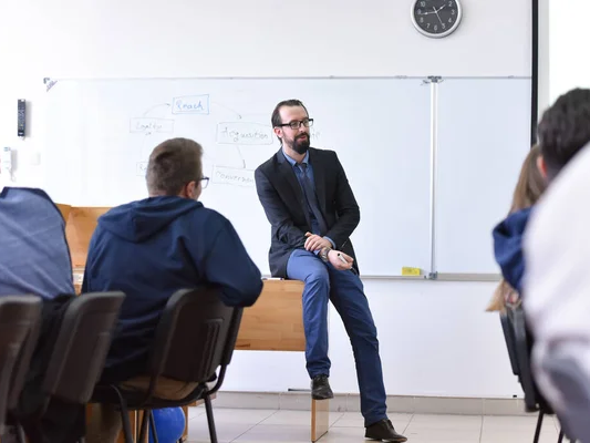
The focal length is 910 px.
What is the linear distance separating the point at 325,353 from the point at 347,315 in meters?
0.26

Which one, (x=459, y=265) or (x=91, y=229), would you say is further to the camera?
(x=459, y=265)

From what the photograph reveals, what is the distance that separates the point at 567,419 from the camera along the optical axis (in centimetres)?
109

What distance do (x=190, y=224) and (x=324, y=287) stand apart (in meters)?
1.49

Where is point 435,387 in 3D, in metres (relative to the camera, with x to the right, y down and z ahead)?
(0.85, 1.00, 5.53)

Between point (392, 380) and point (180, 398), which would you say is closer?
point (180, 398)

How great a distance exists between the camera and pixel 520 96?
5.52m

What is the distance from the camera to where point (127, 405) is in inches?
106

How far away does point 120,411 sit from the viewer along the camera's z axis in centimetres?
275

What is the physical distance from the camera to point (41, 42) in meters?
6.00

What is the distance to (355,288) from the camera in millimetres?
4345

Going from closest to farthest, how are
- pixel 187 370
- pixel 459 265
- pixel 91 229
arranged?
pixel 187 370 → pixel 91 229 → pixel 459 265

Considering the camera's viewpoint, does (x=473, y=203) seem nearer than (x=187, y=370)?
No

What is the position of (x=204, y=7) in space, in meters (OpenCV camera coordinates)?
(-0.58, -1.38, 5.89)

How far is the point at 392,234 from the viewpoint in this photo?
556cm

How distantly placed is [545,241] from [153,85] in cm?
523

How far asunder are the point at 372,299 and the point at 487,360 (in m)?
0.78

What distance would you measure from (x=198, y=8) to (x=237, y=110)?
2.42 feet

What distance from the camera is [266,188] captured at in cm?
453

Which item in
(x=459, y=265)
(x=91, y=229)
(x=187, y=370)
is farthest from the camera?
(x=459, y=265)

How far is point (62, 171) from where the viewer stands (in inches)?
234

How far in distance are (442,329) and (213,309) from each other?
307 centimetres

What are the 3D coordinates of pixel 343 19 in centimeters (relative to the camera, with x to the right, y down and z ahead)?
(31, -127, 574)
